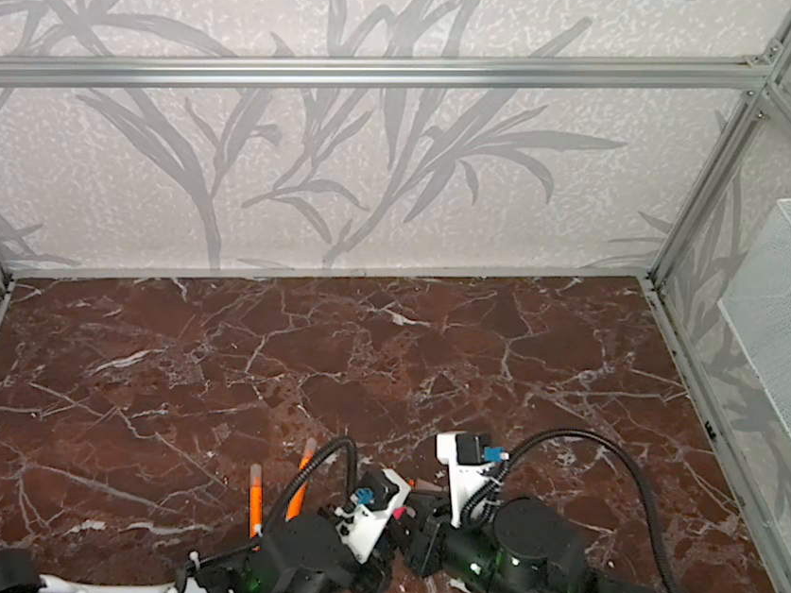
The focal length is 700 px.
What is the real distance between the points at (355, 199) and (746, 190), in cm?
59.8
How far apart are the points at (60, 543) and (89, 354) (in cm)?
32.0
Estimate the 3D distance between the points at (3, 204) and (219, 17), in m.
0.496
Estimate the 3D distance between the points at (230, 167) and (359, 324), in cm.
33.3
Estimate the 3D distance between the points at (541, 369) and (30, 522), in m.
0.794
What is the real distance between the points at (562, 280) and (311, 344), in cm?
46.9
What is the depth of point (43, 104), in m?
1.022
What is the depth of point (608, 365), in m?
1.116
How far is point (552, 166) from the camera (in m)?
1.126
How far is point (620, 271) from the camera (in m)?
1.284
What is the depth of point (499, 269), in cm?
128.0
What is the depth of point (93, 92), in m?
1.008
